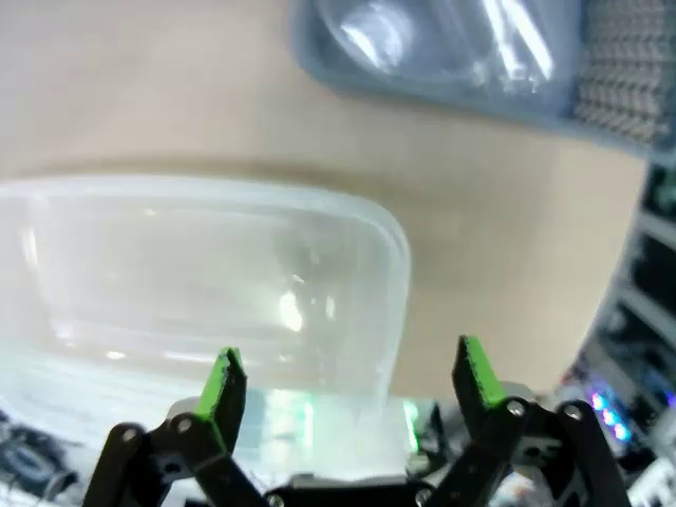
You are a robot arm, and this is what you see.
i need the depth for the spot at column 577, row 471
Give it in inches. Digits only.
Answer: 2.7
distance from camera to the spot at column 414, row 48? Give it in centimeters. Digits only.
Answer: 23.6
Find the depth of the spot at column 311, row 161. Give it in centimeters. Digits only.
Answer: 26.5
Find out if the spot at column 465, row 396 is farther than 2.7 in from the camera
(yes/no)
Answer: yes
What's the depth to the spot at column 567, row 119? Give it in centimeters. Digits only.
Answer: 26.0
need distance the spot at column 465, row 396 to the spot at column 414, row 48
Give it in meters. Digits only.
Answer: 0.228
